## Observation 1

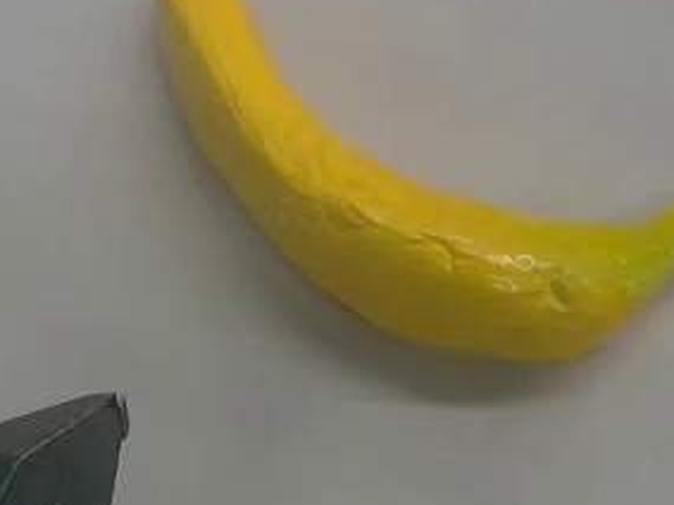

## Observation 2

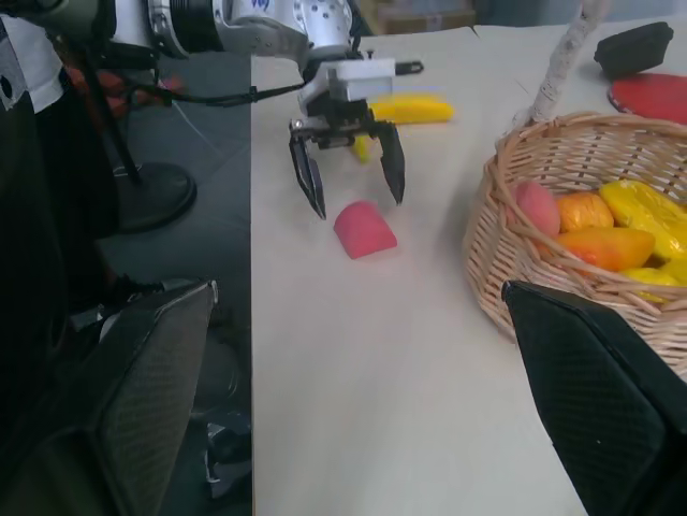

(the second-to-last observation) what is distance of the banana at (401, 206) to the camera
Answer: 0.183 meters
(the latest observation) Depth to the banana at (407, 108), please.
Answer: 0.504 meters
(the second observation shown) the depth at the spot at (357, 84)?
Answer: 0.310 meters
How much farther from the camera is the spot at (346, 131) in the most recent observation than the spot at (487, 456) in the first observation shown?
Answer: 0.199 meters
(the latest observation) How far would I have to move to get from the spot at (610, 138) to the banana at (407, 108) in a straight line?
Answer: 0.223 meters
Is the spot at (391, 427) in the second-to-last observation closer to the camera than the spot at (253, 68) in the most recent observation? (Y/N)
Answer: Y
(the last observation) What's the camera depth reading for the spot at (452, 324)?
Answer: 0.325 meters
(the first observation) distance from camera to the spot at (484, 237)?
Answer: 0.178 meters
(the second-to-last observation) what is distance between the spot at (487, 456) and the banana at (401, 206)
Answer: 0.050 meters
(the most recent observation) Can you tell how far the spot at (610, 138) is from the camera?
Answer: 0.358 meters
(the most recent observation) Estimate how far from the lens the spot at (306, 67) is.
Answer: 0.368 meters
